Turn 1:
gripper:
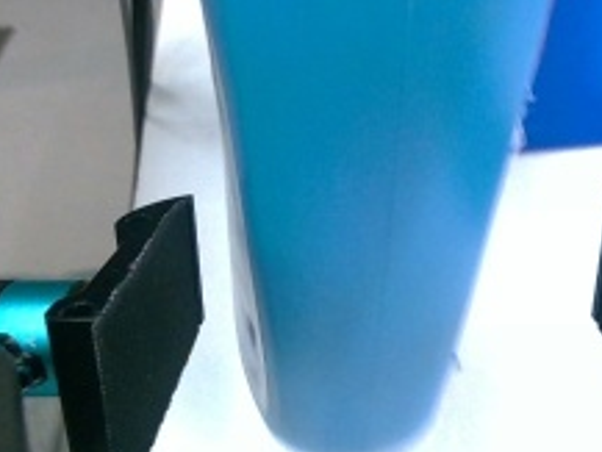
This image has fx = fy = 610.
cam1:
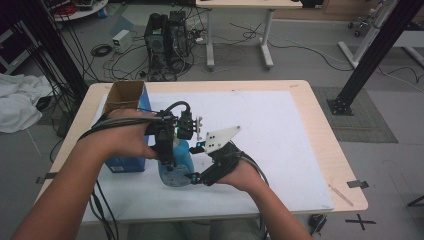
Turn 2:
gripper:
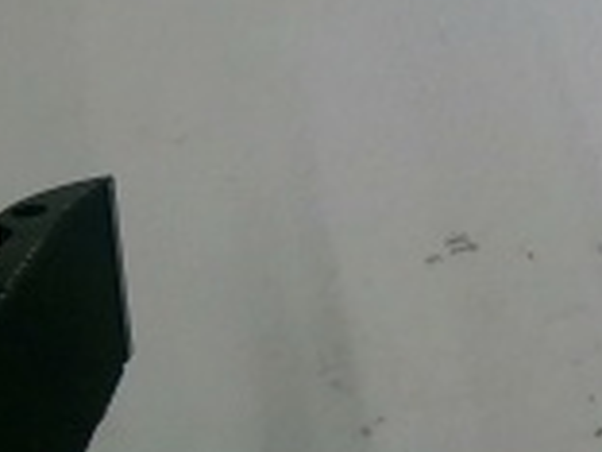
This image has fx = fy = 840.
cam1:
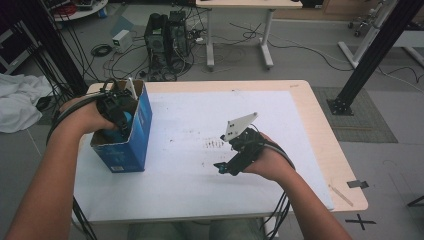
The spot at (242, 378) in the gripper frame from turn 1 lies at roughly 234 millimetres from the camera.
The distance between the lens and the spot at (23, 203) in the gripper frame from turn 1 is 1166 millimetres.
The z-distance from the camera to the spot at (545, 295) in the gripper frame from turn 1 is 250 millimetres.
